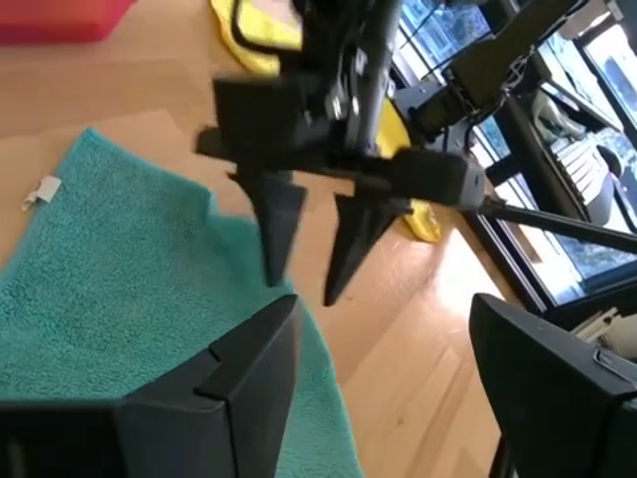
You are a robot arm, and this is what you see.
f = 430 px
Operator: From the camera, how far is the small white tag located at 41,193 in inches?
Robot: 11.1
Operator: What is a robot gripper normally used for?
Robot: Grasping and moving objects
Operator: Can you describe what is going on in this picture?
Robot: A robot's wrist camera looks down at a wooden surface with a cloth spread on it, and the camera's own gripper fingers show at the bottom edge. Another black robot gripper points down near the middle, with a yellow object behind it and part of a red object at the top left. Windows and other equipment are visible at the upper right.
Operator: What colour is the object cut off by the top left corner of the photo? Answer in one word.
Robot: Red
